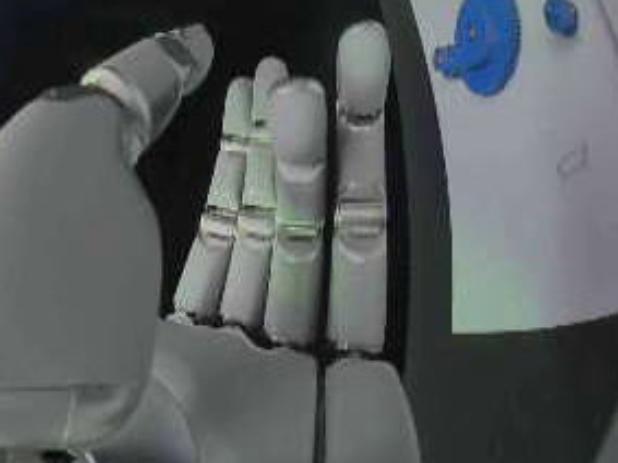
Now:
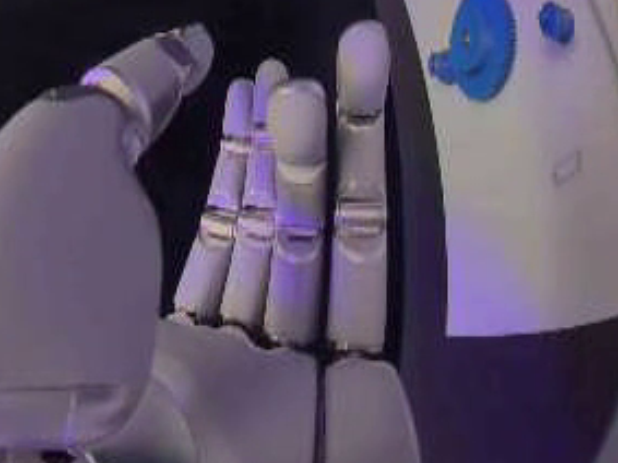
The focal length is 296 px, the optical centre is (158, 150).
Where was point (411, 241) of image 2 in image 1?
[416, 238]
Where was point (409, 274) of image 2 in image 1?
[414, 272]
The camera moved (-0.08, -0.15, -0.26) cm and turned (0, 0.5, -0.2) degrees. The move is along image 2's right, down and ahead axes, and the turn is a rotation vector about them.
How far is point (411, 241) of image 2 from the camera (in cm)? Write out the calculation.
Match in image 1: (416, 238)
Lens distortion: too large to triangulate
Estimated depth: about 22.5 cm
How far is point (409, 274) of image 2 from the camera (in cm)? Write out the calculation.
Match in image 1: (414, 272)
Lens distortion: too large to triangulate
Estimated depth: about 21.9 cm
